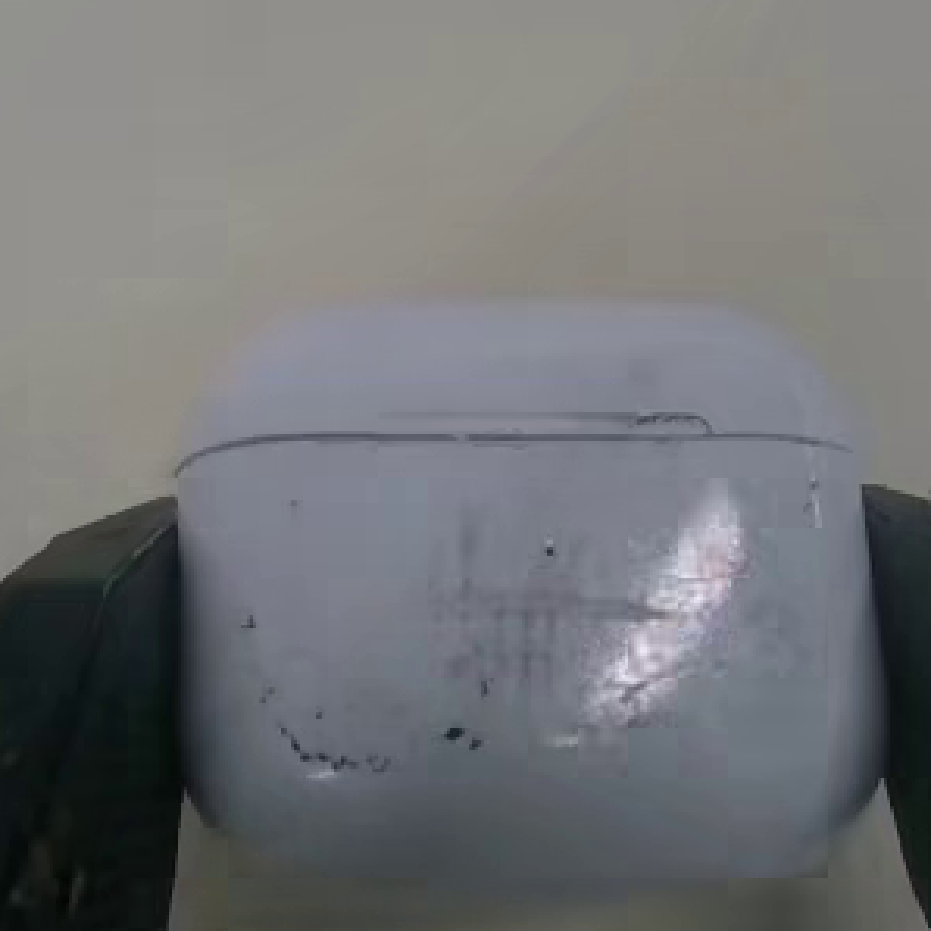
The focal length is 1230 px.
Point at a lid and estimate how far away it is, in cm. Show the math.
Pixel: (432, 367)
Opposite edges: (221, 382), (815, 371)
Apparent size = √((815 − 221)² + (382 − 371)²) = 594 px
Real size ≈ 4.5 cm
Distance = focal length × real size ÷ apparent size = 1230 × 4.5 ÷ 594 = 9.3 cm
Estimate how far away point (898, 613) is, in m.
0.086
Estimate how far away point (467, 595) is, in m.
0.082
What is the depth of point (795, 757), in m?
0.080
